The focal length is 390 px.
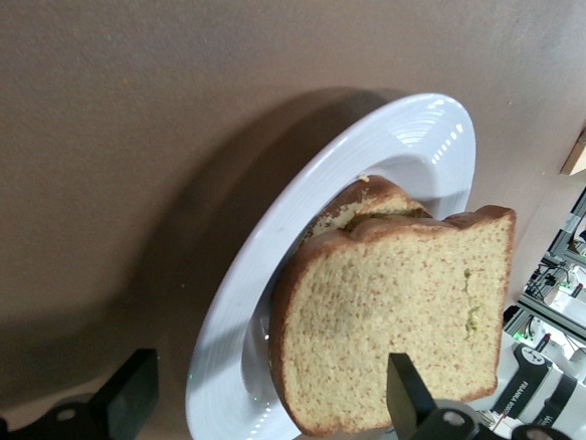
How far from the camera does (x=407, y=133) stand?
0.174 metres

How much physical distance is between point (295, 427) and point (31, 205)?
19.9 centimetres

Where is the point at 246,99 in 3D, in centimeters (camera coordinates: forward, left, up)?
(14.3, 1.7, 4.4)

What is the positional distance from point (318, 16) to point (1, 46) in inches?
4.05

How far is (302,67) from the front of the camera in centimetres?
15.4

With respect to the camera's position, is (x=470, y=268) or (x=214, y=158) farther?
(x=470, y=268)

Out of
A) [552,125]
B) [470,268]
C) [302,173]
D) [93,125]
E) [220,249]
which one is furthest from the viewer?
[552,125]

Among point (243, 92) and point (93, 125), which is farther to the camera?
point (243, 92)

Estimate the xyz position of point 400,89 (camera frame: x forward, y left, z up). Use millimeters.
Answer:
(210, -58, 70)

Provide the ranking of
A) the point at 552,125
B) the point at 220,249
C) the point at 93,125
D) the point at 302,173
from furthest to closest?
the point at 552,125, the point at 220,249, the point at 302,173, the point at 93,125

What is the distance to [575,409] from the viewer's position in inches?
22.92

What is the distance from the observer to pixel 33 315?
123 millimetres

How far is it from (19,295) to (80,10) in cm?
8.3

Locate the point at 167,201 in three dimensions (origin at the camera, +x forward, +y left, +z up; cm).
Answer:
(13.9, 4.5, 0.7)

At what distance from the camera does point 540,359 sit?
2.096 ft

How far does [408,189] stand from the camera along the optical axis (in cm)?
23.1

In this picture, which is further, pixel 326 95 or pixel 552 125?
pixel 552 125

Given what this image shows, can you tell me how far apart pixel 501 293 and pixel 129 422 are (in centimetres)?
20.0

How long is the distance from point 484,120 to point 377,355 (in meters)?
0.225

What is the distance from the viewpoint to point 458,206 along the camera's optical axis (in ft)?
0.861

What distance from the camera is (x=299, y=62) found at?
15.2 centimetres

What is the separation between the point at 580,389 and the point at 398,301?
0.615 m

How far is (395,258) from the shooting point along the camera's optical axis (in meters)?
0.184
